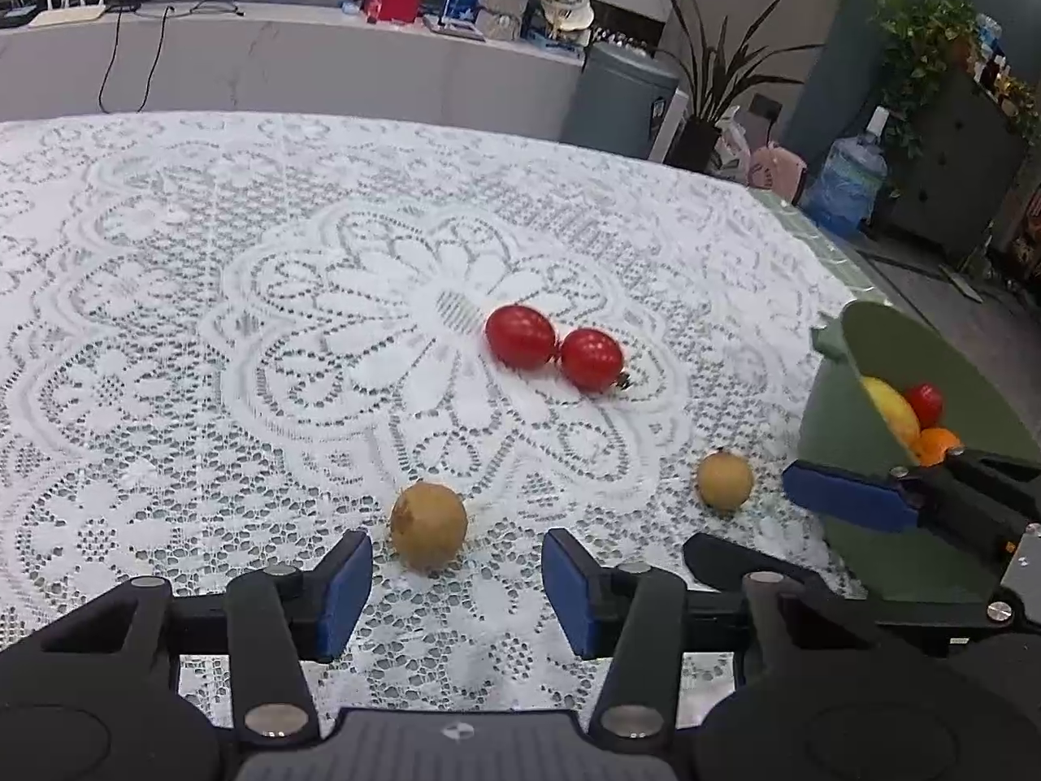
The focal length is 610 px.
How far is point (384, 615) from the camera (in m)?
0.19
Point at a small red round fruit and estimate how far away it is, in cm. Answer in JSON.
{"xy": [925, 397], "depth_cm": 29.7}
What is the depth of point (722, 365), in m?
0.35
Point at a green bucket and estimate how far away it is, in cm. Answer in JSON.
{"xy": [870, 339], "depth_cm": 29.8}
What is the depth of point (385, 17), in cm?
136.6
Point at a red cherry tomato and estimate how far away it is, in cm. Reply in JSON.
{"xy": [518, 336], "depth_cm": 28.5}
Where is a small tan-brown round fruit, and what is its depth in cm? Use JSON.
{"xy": [428, 518], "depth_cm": 19.9}
